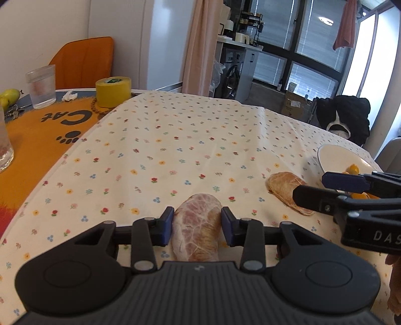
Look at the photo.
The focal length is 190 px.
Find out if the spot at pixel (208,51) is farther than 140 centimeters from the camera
nope
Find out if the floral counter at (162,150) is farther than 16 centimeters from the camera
yep
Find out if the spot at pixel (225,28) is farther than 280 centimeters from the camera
nope
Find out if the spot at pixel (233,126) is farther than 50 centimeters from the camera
nope
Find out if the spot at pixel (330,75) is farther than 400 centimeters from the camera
nope
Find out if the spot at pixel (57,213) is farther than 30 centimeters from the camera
nope
